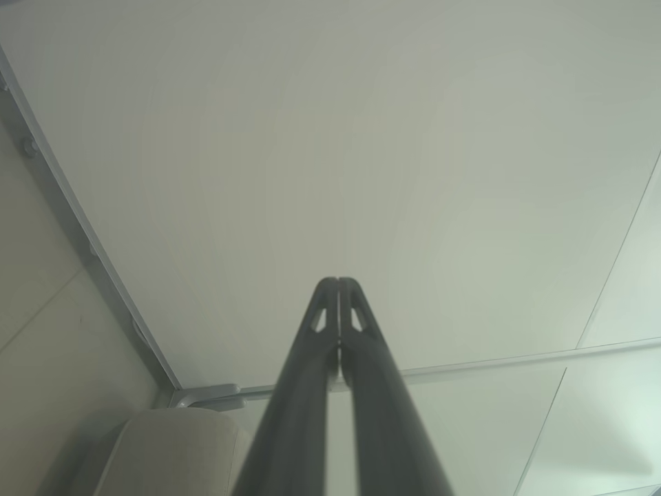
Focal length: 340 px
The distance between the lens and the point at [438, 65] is 47 cm.
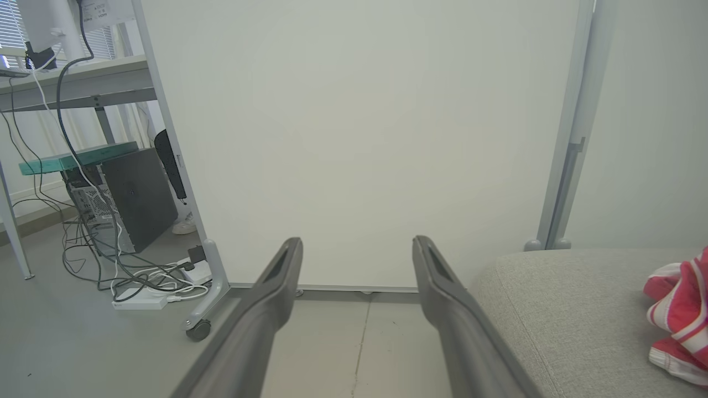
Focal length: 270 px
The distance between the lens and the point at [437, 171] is 65 cm.
